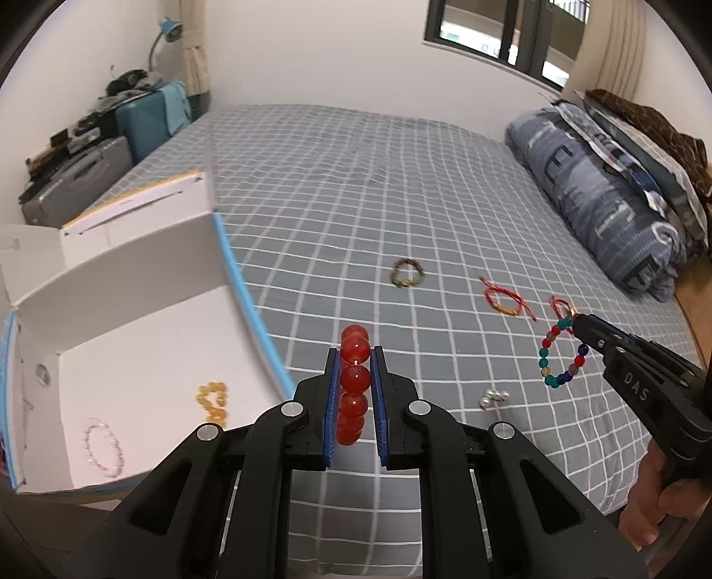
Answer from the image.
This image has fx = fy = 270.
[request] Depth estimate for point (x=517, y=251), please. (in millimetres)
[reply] Approximately 519 mm.
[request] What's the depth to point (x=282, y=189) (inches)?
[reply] Approximately 22.9 in.
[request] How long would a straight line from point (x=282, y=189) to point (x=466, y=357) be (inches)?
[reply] Approximately 20.3 in.
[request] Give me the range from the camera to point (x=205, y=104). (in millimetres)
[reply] Approximately 974 mm.
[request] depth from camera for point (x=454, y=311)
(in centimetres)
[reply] Approximately 37.2 cm.
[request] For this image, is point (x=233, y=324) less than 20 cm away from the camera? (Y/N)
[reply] N.
